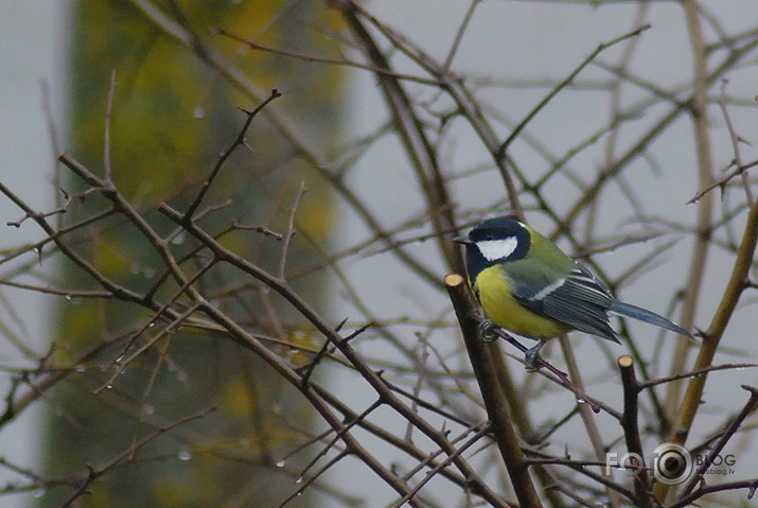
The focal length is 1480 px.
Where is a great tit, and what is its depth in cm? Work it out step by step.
Position in the image: (540, 286)
Endpoints: (455, 240), (692, 337)
Size in pixels = sqrt((692 - 455)^2 + (337 - 240)^2) = 256 px
Actual size ≈ 13.2 cm
Depth = focal length * actual size / size in pixels = 1480 * 13.2 / 256 = 76.3 cm
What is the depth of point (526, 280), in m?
0.766
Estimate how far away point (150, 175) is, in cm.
99.1
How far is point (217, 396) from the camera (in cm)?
99.0
